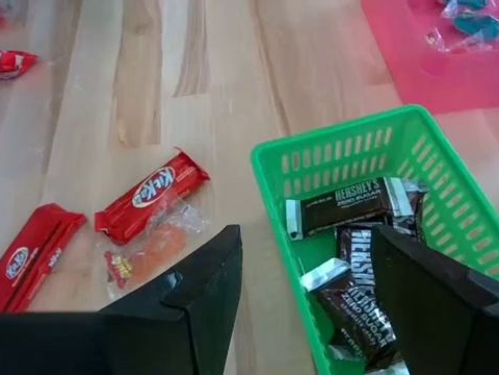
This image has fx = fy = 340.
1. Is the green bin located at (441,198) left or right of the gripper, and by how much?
85 mm to the right or so.
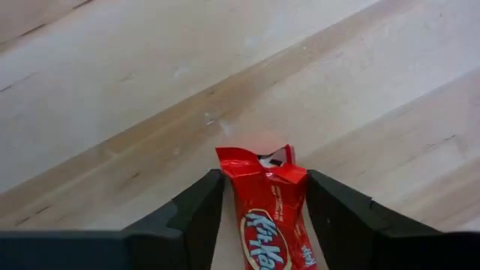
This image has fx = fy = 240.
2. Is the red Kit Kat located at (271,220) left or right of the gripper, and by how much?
2 mm to the right or so.
